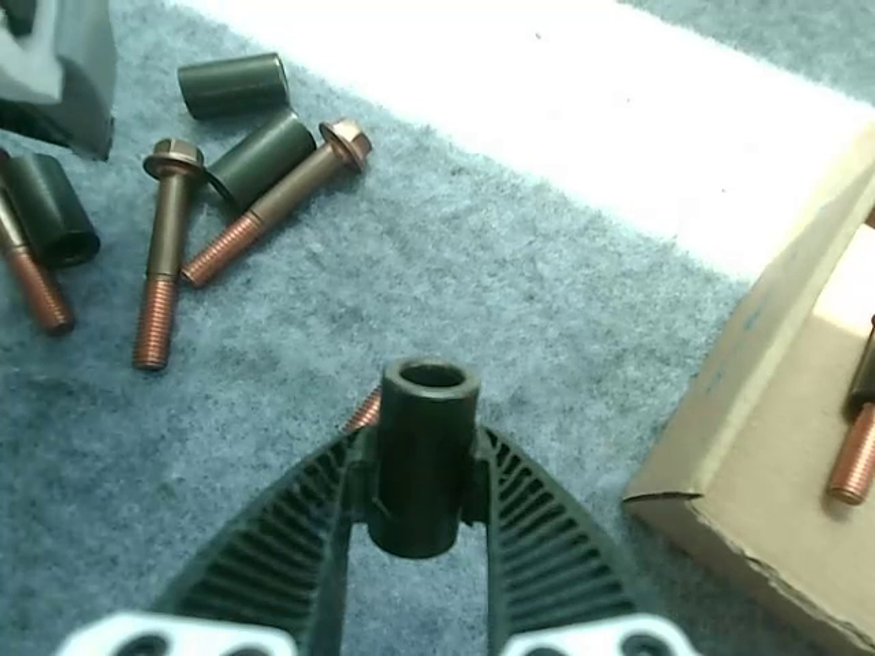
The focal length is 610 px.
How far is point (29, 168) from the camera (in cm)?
19.6
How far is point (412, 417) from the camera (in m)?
0.113
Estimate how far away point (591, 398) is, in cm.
19.4
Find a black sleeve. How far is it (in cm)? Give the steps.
Position in the image: (428, 410)
Edges: (412, 557), (432, 360)
Span in pixels = sqrt((432 - 412)^2 + (557 - 360)^2) = 198 px
Actual span ≈ 3.9 cm
Distance = focal length * actual span / span in pixels = 610 * 3.9 / 198 = 12.0 cm
